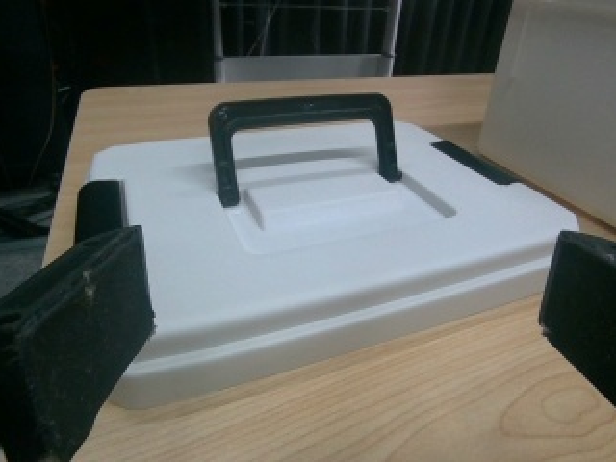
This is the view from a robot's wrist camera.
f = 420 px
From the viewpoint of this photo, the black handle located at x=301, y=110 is 222 millimetres away.
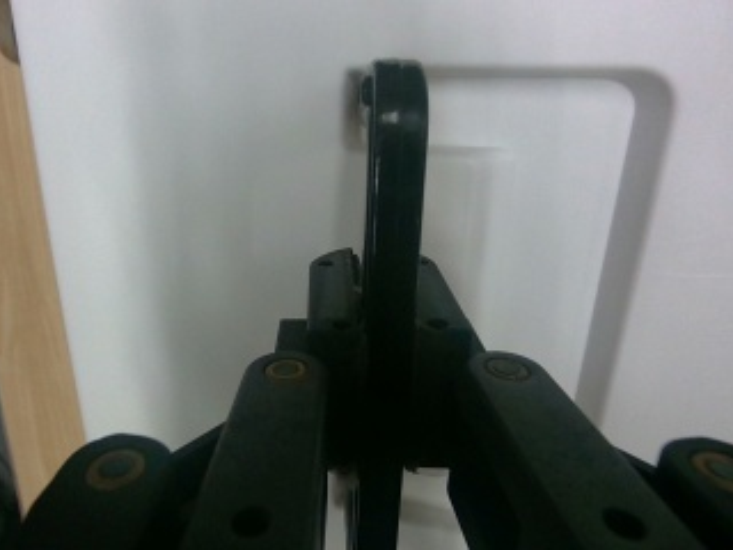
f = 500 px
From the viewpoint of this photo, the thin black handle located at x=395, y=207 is 79 millimetres away.
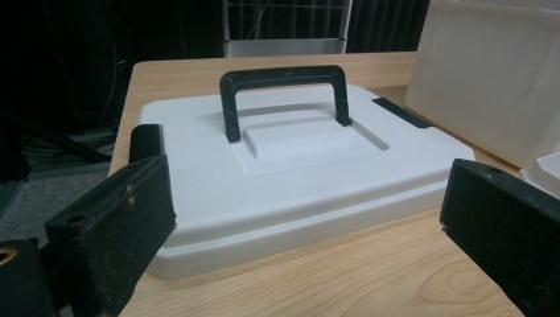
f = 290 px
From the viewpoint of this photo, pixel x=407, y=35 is 2208 millimetres away.
